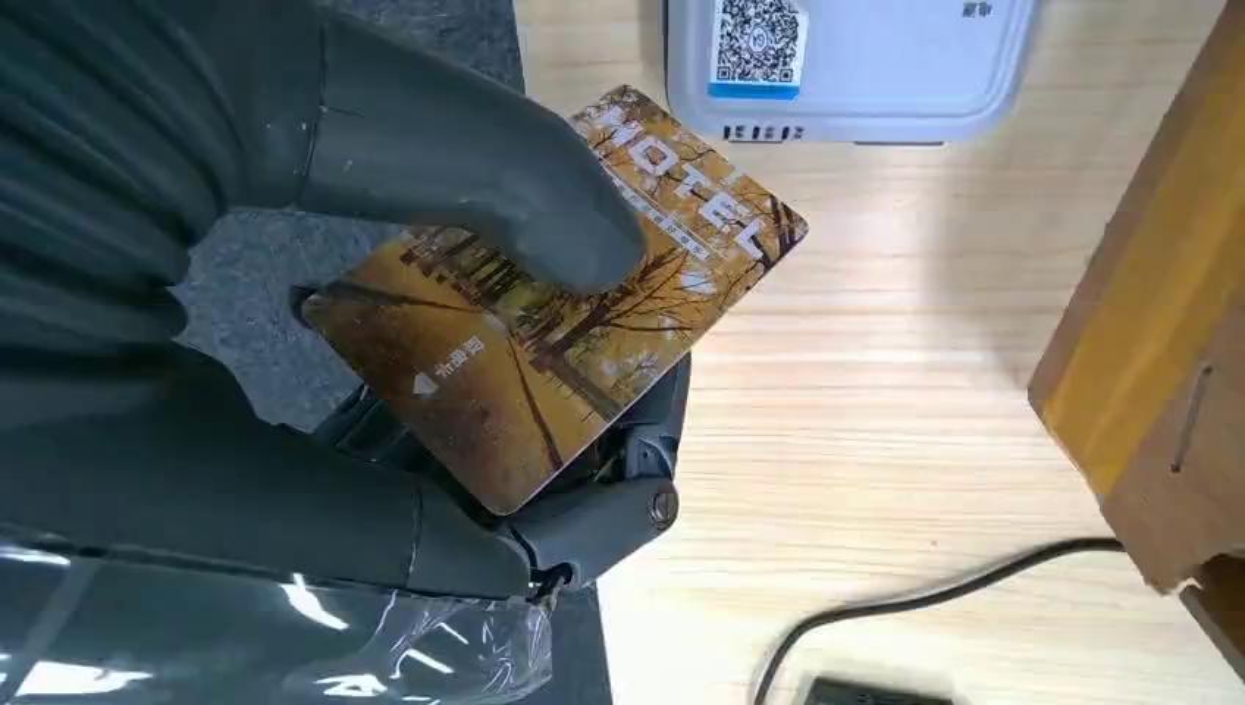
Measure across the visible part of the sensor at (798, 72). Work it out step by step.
Real size ~ 8.8 cm
Edges: (667, 72), (1021, 72)
Size in the image = 1021 - 667 = 354 px
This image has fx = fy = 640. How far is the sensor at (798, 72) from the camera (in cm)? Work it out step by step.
Distance = focal length * real size / size in the image = 640 * 8.8 / 354 = 15.9 cm
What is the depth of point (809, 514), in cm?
26.9
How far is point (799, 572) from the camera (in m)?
0.288
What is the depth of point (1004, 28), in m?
0.151
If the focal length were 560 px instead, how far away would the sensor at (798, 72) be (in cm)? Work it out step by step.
Distance = focal length * real size / size in the image = 560 * 8.8 / 354 = 13.9 cm
